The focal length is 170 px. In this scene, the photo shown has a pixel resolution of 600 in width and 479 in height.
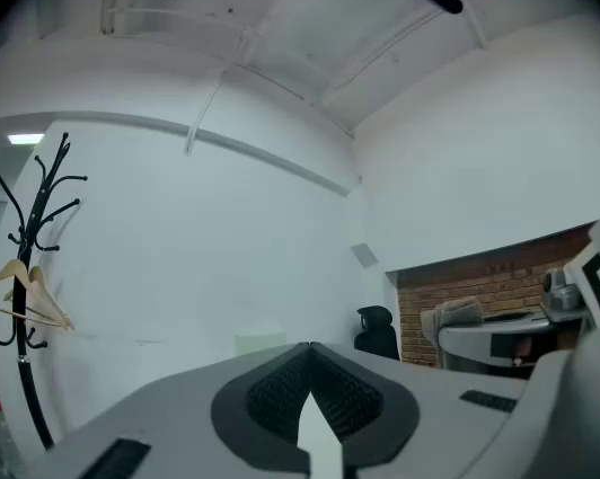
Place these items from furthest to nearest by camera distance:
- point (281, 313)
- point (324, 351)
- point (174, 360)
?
point (281, 313), point (174, 360), point (324, 351)

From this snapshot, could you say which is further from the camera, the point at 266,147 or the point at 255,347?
the point at 266,147

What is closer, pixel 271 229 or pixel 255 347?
pixel 255 347

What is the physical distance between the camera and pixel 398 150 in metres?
1.383

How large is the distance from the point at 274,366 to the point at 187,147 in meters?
1.222

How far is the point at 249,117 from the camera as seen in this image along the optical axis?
3.743 feet

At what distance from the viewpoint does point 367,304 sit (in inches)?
51.14

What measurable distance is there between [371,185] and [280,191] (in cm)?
93.6

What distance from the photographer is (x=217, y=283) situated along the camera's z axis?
0.770 metres

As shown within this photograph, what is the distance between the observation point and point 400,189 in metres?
1.311

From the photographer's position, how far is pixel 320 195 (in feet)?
4.530

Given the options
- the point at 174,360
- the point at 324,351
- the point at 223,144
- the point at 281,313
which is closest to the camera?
the point at 324,351

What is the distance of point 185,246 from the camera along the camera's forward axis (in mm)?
743

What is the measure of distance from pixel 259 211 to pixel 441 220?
126.4 cm

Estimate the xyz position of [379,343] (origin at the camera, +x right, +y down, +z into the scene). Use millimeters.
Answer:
(558, 723, 994)

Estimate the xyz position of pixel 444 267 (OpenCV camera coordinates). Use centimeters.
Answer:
(112.1, 19.7, 106.0)

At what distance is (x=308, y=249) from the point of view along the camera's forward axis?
113.9 cm

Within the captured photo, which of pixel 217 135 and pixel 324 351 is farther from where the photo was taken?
pixel 217 135

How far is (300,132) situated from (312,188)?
21.93 inches

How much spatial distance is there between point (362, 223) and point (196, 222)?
123.4 cm

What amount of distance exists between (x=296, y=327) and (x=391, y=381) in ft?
3.191

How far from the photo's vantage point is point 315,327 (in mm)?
980

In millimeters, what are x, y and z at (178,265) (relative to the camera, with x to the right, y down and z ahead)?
(-568, 111, 700)
